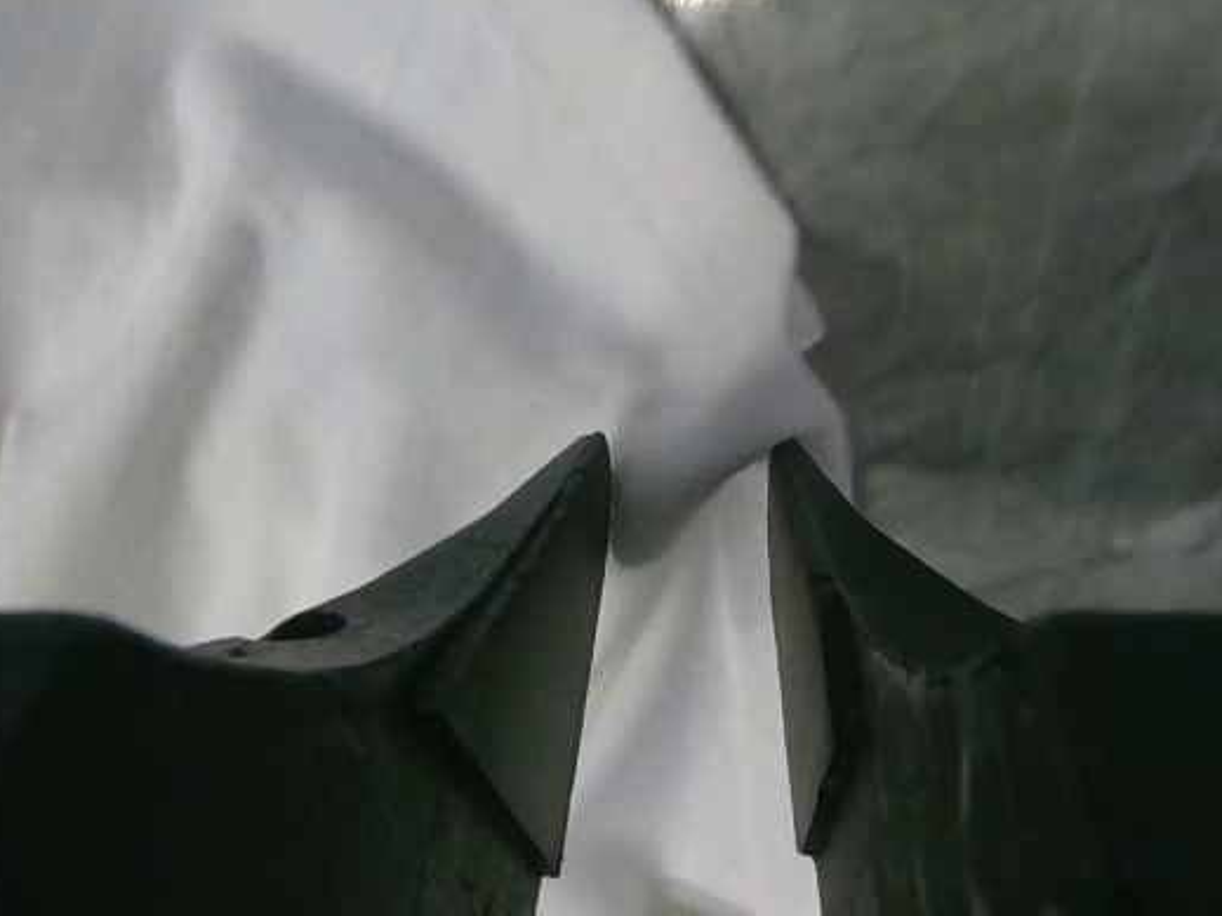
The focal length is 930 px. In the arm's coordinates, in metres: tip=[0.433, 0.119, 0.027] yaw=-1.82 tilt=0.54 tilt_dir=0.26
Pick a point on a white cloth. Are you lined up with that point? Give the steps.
White cloth: at (352, 196)
Where the gripper would land: (702, 435)
Error right in the image ≈ -0.062 m
Error up in the image ≈ 0.037 m
Image right, in the arm's axes = (cos(yaw), sin(yaw)) = (cos(-1.82), sin(-1.82)) = (-0.247, -0.969)
Image up, in the arm's axes = (-sin(yaw), cos(yaw)) = (0.969, -0.247)
Move = error right · image right + error up · image up = -0.062 · (-0.247, -0.969) + 0.037 · (0.969, -0.247) = (0.051, 0.051) m
Goal = tip + move = (0.433, 0.119) + (0.051, 0.051) = (0.484, 0.170) m
Length of the move = √(0.051² + 0.051²) = 0.072 m
Lined up (within 0.02 m)? 0.072 ≥ 0.02, so no
